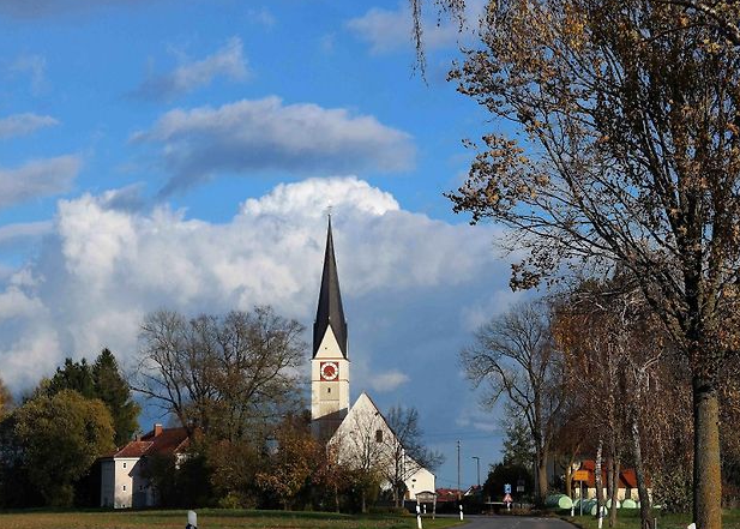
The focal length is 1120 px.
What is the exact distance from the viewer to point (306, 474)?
78.4m

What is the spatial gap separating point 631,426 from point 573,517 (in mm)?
34856

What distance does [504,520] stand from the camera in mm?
65689

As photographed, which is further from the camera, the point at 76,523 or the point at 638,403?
the point at 76,523

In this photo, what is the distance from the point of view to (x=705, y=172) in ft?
52.7

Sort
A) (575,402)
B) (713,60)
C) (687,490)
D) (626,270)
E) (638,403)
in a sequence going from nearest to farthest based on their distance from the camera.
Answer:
(713,60)
(626,270)
(638,403)
(575,402)
(687,490)

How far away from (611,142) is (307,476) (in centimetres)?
6465

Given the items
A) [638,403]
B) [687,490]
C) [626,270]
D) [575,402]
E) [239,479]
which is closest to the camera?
[626,270]

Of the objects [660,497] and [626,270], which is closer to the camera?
[626,270]

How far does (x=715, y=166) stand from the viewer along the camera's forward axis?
16.0m

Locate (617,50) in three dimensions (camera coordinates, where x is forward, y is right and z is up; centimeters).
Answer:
(1650, 364, 315)

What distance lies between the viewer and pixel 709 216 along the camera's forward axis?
16883mm

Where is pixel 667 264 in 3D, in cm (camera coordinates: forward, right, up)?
(1785, 475, 0)

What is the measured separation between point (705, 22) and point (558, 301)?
8.48m

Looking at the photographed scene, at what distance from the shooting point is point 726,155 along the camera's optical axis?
16.0 metres

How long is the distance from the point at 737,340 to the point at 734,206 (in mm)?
1948

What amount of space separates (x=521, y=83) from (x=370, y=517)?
55.7 m

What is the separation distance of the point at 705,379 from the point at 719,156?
3418mm

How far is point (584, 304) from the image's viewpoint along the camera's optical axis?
1926 centimetres

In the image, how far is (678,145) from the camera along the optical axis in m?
16.5

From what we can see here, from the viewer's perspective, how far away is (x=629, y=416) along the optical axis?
1333 inches

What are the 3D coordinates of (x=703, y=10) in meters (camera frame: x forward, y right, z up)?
(10.75, 3.20, 2.44)
